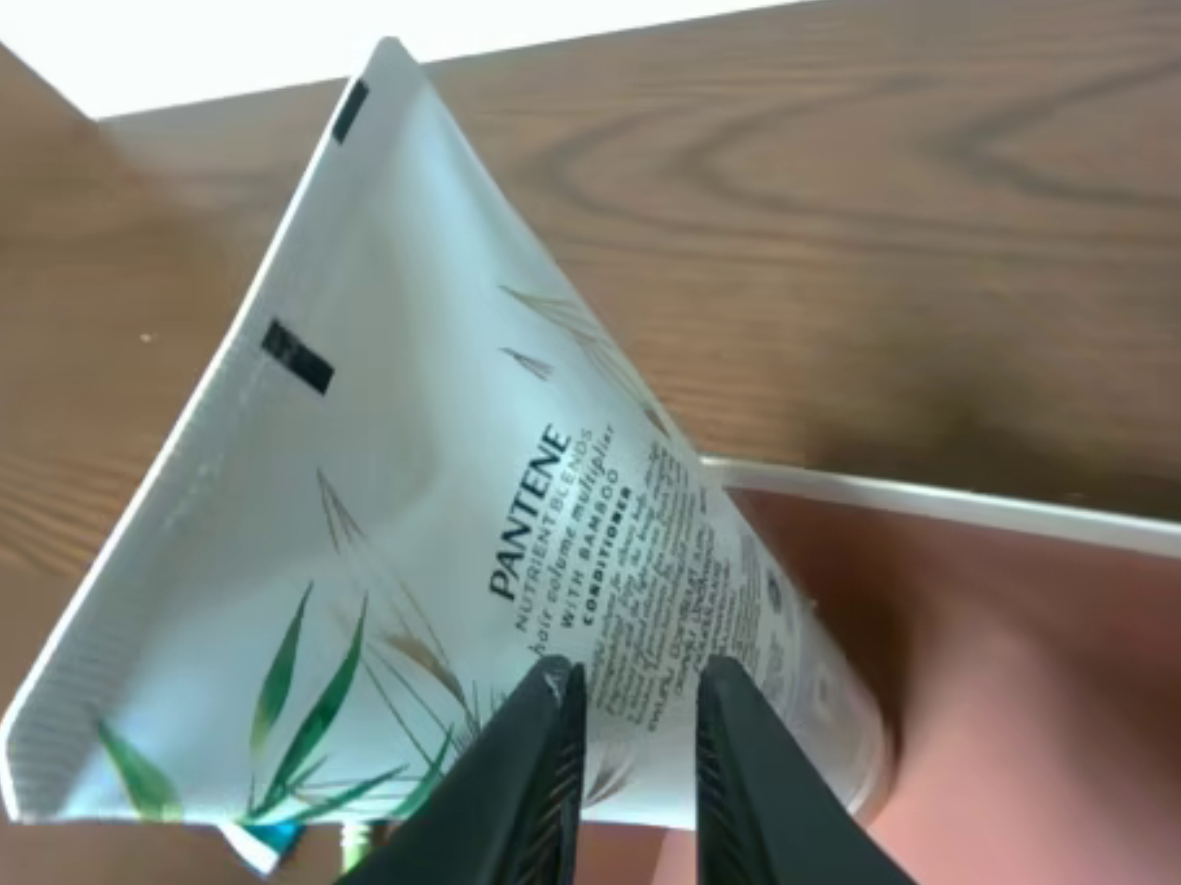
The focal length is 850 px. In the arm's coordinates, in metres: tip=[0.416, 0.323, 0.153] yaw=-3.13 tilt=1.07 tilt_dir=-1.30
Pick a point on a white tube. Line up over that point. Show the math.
White tube: at (426, 509)
Spot straight below the gripper: (896, 862)
Gap right in the image ≈ -0.011 m
Gap up in the image ≈ 0.017 m
Image right, in the arm's axes = (cos(yaw), sin(yaw)) = (cos(-3.13), sin(-3.13)) = (-1.000, -0.012)
Image up, in the arm's axes = (-sin(yaw), cos(yaw)) = (0.012, -1.000)
Move = gap right × image right + gap up × image up = -0.011 × (-1.000, -0.012) + 0.017 × (0.012, -1.000) = (0.011, -0.017) m
New position = tip + move = (0.416, 0.323) + (0.011, -0.017) = (0.427, 0.306) m
Length of the move = √(0.011² + (-0.017)²) = 0.02025 m
Lined up before moving (within 0.02 m)? 0.02025 ≥ 0.02, so no
